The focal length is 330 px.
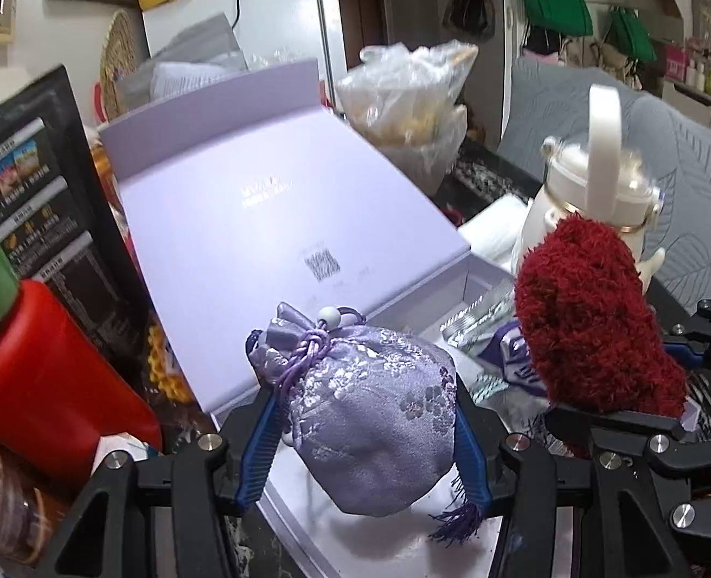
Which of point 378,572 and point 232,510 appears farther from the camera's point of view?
point 378,572

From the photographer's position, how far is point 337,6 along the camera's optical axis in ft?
2.077

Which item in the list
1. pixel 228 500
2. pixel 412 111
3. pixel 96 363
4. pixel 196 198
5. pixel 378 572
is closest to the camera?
pixel 228 500

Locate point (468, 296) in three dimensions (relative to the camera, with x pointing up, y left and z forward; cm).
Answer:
(-0.6, -9.7, 27.4)

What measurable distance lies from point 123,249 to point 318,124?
0.698 ft

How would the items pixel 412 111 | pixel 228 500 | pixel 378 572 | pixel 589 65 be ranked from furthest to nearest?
pixel 589 65
pixel 412 111
pixel 378 572
pixel 228 500

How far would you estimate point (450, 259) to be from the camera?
0.242 m

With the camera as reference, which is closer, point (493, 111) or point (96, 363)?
point (96, 363)

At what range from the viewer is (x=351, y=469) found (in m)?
0.086

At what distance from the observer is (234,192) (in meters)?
0.241

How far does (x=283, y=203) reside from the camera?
24.2 cm

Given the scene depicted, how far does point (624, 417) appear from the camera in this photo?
76mm

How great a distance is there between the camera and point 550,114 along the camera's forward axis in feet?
2.062

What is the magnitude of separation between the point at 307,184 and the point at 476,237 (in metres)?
0.170

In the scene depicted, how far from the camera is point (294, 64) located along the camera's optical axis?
272 millimetres

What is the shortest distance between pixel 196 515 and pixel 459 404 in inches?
3.14

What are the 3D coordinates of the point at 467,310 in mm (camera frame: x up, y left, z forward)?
(-13, -70, 200)

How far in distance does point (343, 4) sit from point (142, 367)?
384.0 cm

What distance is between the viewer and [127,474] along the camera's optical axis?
5.7cm

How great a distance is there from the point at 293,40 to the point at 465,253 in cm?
77.7

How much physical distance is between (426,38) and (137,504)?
3.208 metres

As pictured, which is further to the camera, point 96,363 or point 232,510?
point 96,363

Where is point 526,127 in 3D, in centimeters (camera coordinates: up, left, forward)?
(41.7, -43.7, 70.2)
